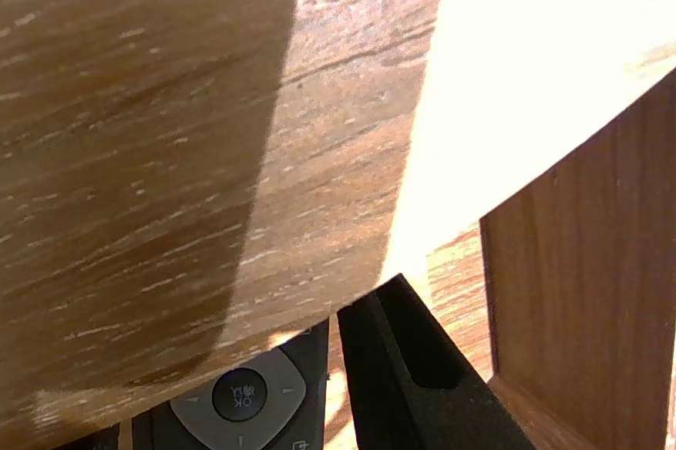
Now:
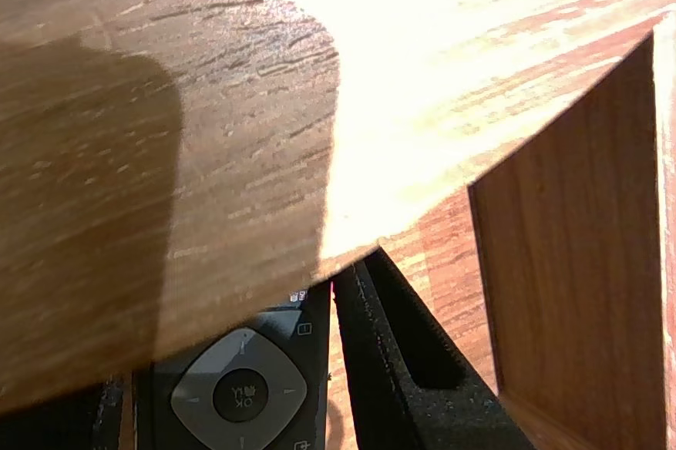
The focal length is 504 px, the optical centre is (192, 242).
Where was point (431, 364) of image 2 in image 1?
on the gripper
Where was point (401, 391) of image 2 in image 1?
on the gripper
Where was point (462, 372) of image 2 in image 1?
on the gripper
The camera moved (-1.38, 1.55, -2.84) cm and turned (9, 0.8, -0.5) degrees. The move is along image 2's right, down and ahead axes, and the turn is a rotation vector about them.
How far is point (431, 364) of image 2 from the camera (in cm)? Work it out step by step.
In image 1: it moves with the camera, so can't triangulate
Depth by eye ≈ 6.9 cm
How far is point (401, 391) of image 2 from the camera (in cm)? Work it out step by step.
In image 1: it moves with the camera, so can't triangulate
Depth by eye ≈ 6.3 cm
